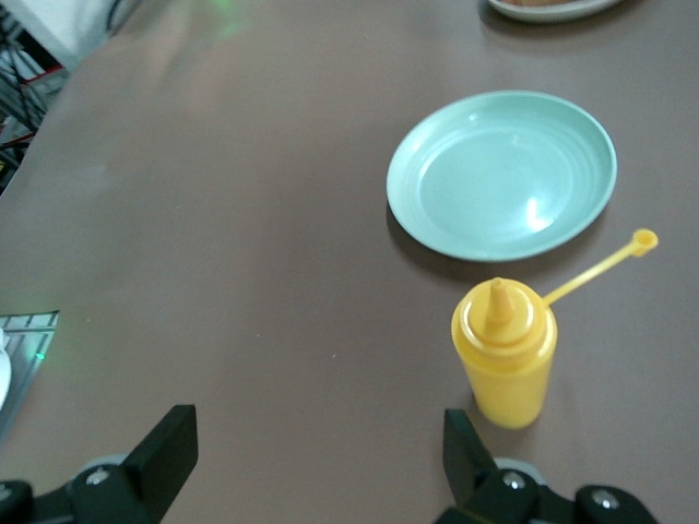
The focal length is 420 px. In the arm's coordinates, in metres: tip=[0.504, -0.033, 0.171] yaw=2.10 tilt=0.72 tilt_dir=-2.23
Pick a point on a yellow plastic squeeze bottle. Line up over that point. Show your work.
Yellow plastic squeeze bottle: at (504, 324)
Spot straight below the gripper: (413, 461)
Offset right in the picture ≈ 0.073 m
Offset up in the picture ≈ 0.036 m
Picture right, in the arm's axes = (cos(yaw), sin(yaw)) = (cos(2.10), sin(2.10)) = (-0.505, 0.863)
Picture up, in the arm's axes = (-sin(yaw), cos(yaw)) = (-0.863, -0.505)
Move = offset right × picture right + offset up × picture up = 0.073 × (-0.505, 0.863) + 0.036 × (-0.863, -0.505) = (-0.068, 0.045) m
Goal = tip + move = (0.504, -0.033) + (-0.068, 0.045) = (0.436, 0.012) m
Distance to move = √((-0.068)² + 0.045²) = 0.082 m
Already lined up (within 0.02 m)? 0.082 ≥ 0.02, so no
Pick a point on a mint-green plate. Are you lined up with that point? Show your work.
Mint-green plate: at (504, 174)
Spot straight below the gripper: (413, 461)
Offset right in the picture ≈ 0.110 m
Offset up in the picture ≈ 0.242 m
Picture right, in the arm's axes = (cos(yaw), sin(yaw)) = (cos(2.10), sin(2.10)) = (-0.505, 0.863)
Picture up, in the arm's axes = (-sin(yaw), cos(yaw)) = (-0.863, -0.505)
Move = offset right × picture right + offset up × picture up = 0.110 × (-0.505, 0.863) + 0.242 × (-0.863, -0.505) = (-0.264, -0.027) m
Goal = tip + move = (0.504, -0.033) + (-0.264, -0.027) = (0.240, -0.060) m
Distance to move = √((-0.264)² + (-0.027)²) = 0.265 m
Lined up (within 0.02 m)? 0.265 ≥ 0.02, so no
